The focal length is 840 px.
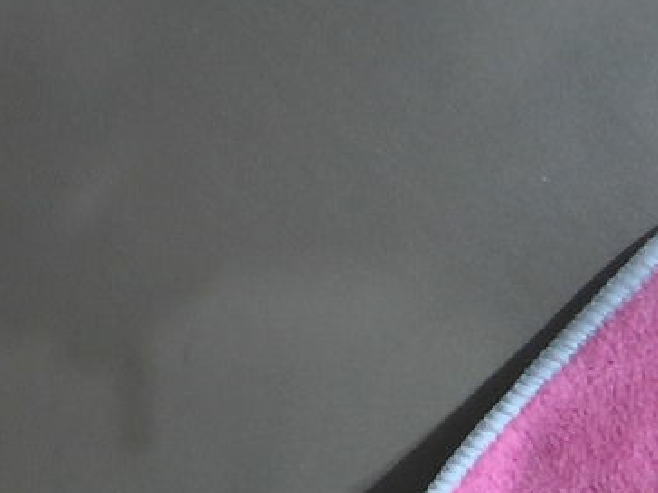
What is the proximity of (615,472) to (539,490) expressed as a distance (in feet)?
0.062

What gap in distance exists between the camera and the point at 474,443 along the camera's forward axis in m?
0.201

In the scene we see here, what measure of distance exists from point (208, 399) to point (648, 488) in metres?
0.111

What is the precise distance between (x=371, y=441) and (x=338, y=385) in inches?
0.65

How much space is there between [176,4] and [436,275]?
0.090m

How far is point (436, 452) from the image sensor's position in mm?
209

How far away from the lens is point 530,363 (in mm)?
208

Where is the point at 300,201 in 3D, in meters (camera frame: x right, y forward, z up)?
(-0.007, 0.205, 0.011)

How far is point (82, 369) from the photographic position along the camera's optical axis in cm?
20.7

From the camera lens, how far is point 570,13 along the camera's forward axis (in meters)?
0.202

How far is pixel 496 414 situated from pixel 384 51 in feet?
0.299

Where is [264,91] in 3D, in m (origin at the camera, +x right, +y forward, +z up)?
(-0.015, 0.203, 0.037)

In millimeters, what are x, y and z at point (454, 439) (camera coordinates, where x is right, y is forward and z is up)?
(31, 209, -48)

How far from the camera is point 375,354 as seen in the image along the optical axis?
0.680 feet

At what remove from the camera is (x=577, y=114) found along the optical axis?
0.204m

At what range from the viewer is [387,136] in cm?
20.4

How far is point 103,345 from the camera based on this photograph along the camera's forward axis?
20.7 centimetres

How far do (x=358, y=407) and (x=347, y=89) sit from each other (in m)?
0.078
